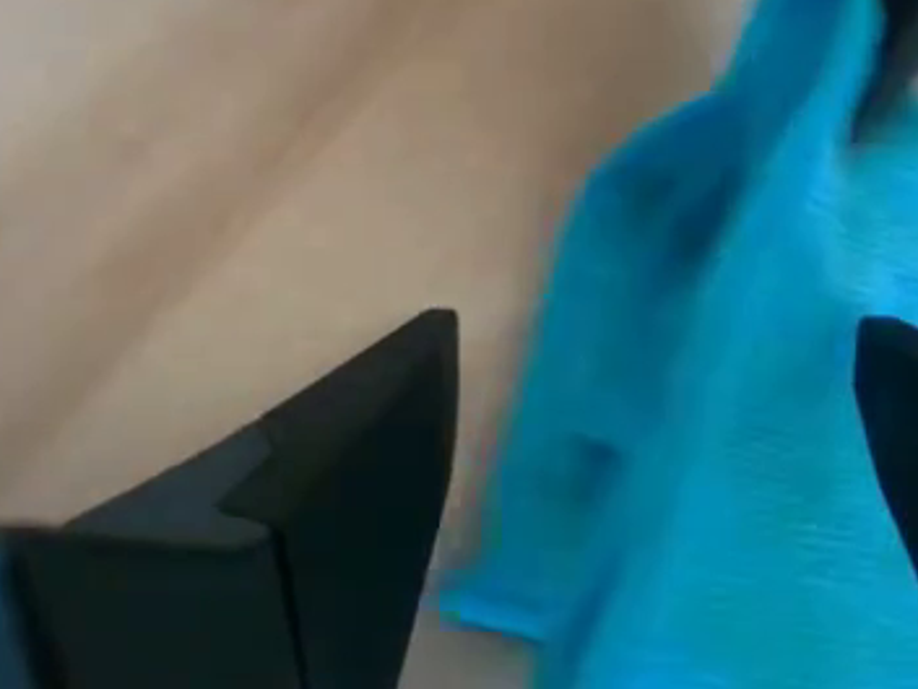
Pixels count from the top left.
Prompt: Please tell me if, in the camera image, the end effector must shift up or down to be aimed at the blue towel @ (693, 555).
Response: down

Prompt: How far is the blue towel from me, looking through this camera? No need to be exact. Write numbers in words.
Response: twelve centimetres

